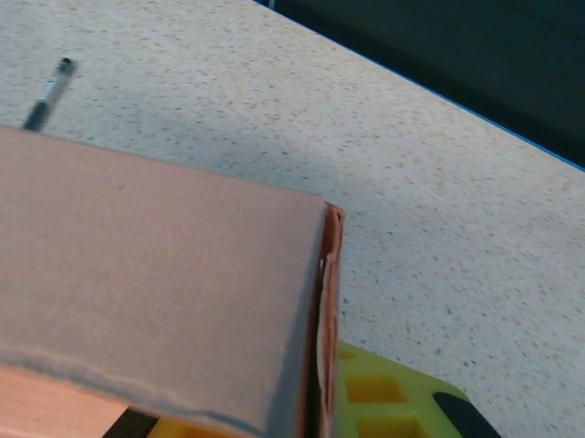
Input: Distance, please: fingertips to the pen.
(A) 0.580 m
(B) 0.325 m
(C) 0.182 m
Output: (B) 0.325 m
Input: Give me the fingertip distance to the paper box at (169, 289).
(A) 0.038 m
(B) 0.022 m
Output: (A) 0.038 m
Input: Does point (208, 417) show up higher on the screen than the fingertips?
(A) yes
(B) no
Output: (B) no
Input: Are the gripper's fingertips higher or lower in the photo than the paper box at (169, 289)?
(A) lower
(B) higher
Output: (A) lower
